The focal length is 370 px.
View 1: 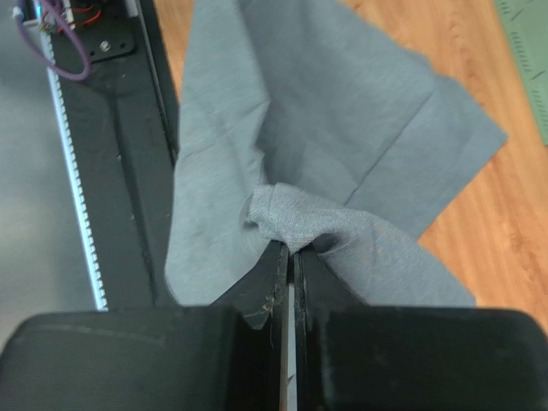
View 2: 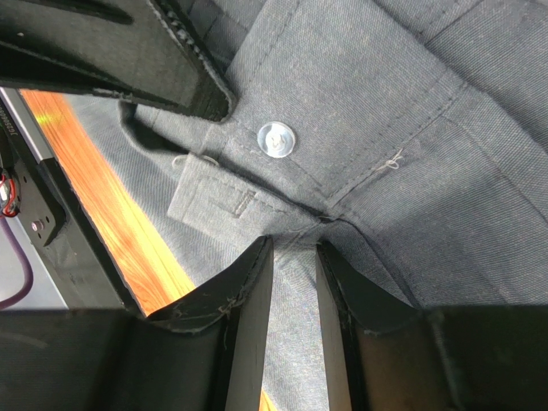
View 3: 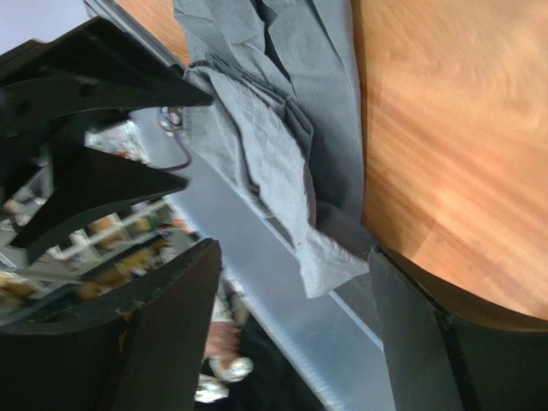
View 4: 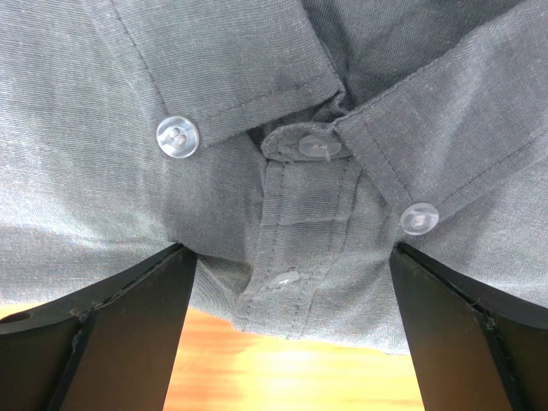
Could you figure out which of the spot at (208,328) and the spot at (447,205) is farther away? The spot at (208,328).
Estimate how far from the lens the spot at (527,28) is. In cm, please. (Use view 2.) 8.5 cm.
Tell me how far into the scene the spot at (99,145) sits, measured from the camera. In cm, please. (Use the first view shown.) 47.5 cm.
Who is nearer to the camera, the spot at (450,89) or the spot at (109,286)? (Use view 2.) The spot at (450,89).
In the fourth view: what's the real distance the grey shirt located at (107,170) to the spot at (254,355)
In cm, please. 12.7 cm.
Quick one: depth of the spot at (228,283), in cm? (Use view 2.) 9.7 cm.
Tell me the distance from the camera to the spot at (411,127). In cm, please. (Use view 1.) 43.8 cm.
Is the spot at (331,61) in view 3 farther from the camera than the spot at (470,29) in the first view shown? No.
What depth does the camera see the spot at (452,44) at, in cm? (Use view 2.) 9.4 cm.
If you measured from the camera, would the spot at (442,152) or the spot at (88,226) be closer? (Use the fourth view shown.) The spot at (442,152).
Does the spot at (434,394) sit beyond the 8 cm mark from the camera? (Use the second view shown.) No.
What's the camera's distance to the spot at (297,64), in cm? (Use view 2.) 11.2 cm.
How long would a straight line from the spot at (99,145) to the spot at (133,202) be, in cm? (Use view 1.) 8.7 cm.
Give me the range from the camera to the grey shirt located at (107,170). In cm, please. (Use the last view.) 12.5 cm.
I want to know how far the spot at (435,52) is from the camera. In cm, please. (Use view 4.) 11.0 cm.
